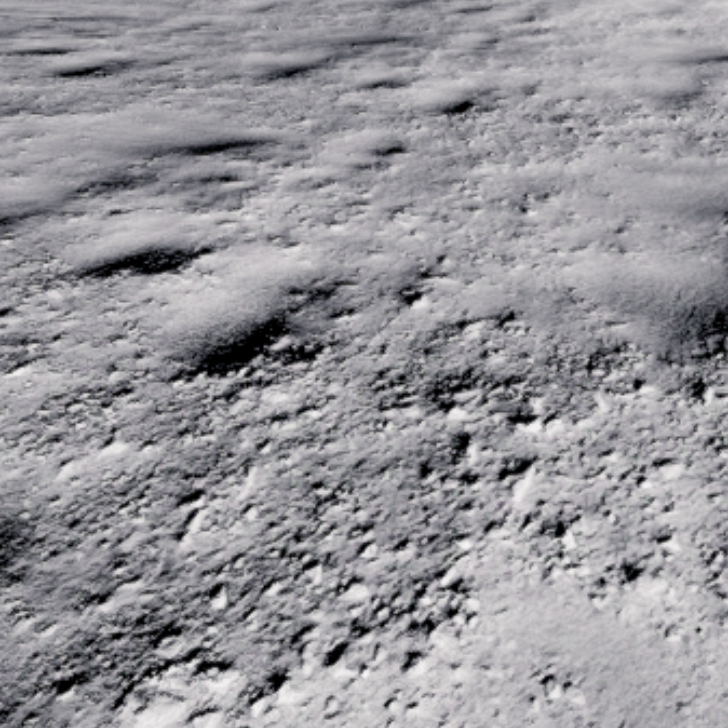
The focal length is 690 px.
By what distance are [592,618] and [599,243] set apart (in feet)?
8.21

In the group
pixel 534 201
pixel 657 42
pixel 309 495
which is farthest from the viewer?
pixel 657 42

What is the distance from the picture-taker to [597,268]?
3636 mm

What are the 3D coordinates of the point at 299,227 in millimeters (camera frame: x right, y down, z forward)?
(-374, -843, 4255)

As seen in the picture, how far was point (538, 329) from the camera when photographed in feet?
10.5

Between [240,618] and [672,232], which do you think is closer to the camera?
[240,618]

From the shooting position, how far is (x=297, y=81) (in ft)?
23.6

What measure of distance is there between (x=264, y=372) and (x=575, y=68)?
6028mm

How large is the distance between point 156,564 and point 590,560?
4.39 ft

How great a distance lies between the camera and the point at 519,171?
4910 mm

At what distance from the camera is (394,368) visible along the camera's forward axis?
302 cm

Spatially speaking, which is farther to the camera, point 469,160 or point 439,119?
point 439,119

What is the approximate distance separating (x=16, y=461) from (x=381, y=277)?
184 cm

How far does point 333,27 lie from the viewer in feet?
31.0

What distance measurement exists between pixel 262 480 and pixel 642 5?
992cm

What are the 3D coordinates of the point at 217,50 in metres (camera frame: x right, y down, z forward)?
(-1.73, -3.80, 8.38)

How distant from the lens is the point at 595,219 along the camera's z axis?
4163mm

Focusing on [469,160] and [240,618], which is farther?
[469,160]

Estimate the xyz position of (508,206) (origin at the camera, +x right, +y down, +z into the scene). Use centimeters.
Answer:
(96, -105, 440)

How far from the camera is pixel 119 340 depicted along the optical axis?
3320 millimetres

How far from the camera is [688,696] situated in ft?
5.87

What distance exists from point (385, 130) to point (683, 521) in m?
4.47

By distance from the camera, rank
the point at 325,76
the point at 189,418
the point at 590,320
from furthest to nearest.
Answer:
the point at 325,76 > the point at 590,320 > the point at 189,418
